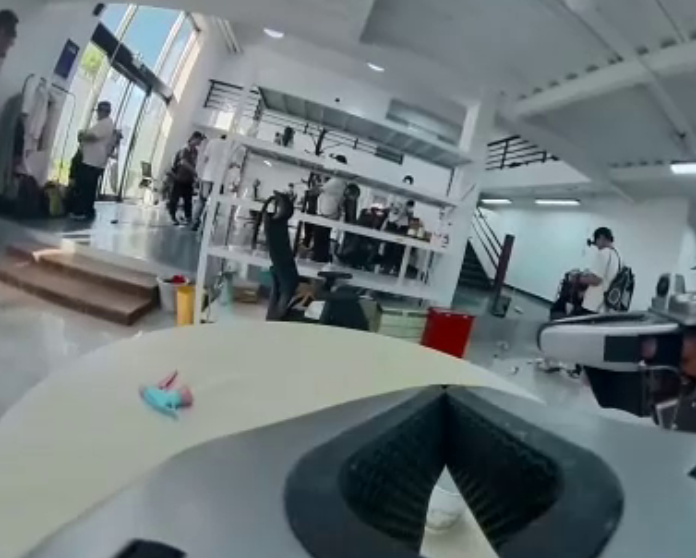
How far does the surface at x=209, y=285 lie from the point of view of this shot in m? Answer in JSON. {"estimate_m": 2.24}
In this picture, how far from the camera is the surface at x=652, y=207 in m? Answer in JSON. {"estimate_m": 2.74}
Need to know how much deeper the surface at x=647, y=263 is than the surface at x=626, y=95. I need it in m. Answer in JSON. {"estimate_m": 1.51}
